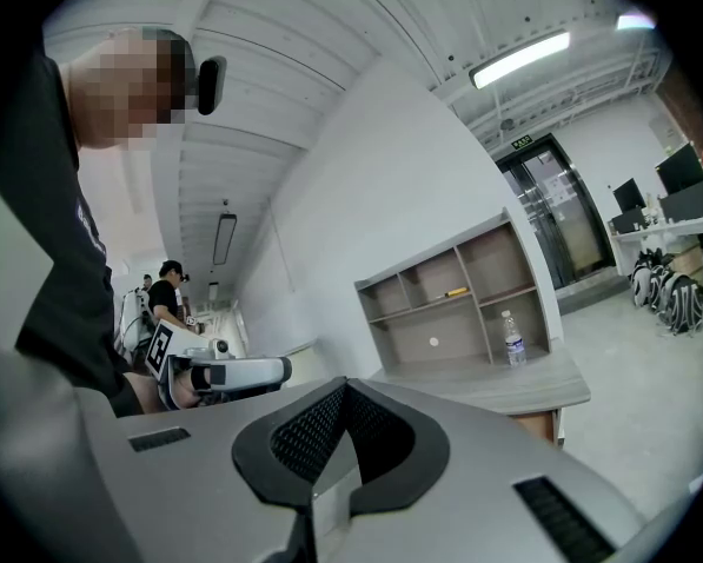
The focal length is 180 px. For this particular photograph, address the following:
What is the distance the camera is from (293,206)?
167.0 cm

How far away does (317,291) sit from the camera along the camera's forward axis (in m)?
1.55

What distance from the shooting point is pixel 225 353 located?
0.19m

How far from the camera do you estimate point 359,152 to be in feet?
3.55

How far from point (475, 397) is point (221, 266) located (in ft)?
12.57

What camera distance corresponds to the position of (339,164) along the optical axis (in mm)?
1213

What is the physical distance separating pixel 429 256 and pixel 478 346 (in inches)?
20.52

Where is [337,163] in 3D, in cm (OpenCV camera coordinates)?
(-10.4, -91.0, 122.5)

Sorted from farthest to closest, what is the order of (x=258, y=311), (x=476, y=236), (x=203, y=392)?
(x=258, y=311), (x=476, y=236), (x=203, y=392)

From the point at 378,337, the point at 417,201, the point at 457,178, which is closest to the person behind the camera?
the point at 457,178

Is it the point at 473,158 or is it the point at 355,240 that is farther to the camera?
the point at 355,240

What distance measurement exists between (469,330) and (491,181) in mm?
713

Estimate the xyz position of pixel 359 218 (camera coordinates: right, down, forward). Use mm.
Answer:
(56, -423, 1156)

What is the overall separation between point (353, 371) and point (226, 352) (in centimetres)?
134.6

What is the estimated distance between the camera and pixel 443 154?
751mm

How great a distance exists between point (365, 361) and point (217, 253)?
2310 mm

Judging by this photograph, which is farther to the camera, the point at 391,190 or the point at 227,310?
the point at 227,310

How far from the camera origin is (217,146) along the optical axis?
3.627ft

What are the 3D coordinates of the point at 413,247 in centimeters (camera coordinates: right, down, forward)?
(34.1, -18.4, 93.7)

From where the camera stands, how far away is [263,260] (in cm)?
232.2

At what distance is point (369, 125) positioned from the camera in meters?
1.00

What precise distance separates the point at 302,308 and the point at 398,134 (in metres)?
1.65

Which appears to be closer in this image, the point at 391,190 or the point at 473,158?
the point at 473,158
